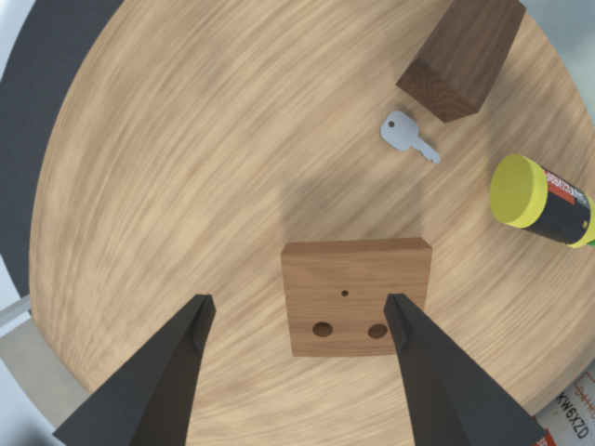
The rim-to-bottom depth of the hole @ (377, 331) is 0.3 in.
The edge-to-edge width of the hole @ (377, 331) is 0.5 in.
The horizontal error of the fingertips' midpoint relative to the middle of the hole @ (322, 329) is 1.6 in.
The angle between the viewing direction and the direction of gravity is 16 deg.
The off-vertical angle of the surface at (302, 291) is 90 deg.
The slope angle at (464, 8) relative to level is 0 deg.
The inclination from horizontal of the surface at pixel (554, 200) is 6 deg.
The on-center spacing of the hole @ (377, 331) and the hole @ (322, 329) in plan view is 1.5 in.
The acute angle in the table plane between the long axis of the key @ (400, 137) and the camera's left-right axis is 33 deg.
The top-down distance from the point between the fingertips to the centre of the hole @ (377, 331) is 2.5 in.
